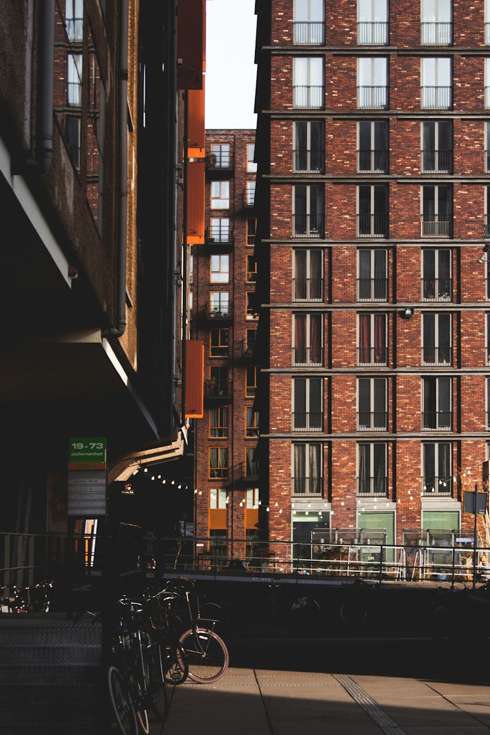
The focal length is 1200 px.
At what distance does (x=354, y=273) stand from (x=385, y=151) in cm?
600

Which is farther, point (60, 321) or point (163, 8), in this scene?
point (163, 8)

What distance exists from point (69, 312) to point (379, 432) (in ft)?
133

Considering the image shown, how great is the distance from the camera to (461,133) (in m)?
55.9

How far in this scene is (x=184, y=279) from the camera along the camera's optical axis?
51272mm

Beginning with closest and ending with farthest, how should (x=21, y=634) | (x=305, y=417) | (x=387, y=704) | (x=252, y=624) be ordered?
1. (x=21, y=634)
2. (x=387, y=704)
3. (x=252, y=624)
4. (x=305, y=417)

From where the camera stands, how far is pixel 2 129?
28.1ft

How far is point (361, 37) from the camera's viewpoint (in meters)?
56.6

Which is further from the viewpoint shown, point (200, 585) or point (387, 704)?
point (200, 585)

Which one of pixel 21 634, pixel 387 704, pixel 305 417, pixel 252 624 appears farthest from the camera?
pixel 305 417

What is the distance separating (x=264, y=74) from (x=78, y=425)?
36.7 m

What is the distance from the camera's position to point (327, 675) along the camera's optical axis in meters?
16.3

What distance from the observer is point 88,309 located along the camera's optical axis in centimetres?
1480

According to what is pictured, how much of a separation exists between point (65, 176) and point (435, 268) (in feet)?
149

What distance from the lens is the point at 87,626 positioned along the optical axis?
38.1 feet

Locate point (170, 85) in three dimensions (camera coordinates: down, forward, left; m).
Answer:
(-7.45, 31.82, 1.97)

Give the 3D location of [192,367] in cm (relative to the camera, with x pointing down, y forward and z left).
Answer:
(1, 4929, 216)

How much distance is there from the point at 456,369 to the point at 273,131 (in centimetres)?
1390

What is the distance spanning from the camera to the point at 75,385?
20388mm

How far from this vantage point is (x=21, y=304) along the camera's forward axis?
1395cm

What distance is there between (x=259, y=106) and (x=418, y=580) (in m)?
34.6

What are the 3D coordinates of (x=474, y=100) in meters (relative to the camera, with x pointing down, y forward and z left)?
(-12.38, 56.19, -10.65)

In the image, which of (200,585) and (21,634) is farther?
(200,585)
